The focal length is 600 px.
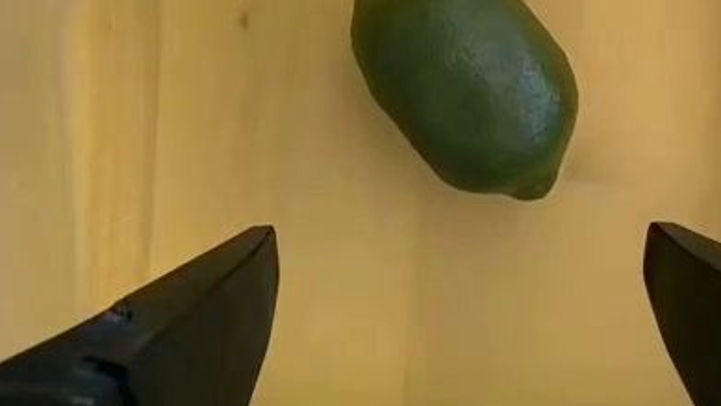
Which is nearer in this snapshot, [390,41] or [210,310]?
[210,310]

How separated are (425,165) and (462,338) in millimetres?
61

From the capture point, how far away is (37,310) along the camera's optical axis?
8.68 inches

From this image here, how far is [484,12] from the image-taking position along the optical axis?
0.501 feet

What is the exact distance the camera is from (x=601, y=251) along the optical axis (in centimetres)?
19.9

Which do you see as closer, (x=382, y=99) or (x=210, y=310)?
(x=210, y=310)

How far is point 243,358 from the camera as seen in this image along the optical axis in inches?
3.75

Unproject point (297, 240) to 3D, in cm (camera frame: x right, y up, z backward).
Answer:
(-2.1, -1.2, -21.2)

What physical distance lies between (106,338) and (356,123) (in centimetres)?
14.3

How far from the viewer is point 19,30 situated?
211mm

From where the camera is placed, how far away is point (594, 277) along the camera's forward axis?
0.657ft

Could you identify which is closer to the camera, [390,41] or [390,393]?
[390,41]

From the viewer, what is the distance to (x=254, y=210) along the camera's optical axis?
0.212 m

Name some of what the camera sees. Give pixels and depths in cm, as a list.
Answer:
- yellow tray (416, 286): 20.9 cm
- green lime (462, 73): 15.2 cm

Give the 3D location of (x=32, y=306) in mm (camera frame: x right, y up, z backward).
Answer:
(-114, -36, -220)

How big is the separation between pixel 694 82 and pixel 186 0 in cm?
17.2

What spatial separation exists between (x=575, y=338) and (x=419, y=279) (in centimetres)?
5.7

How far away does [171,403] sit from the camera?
0.072 metres
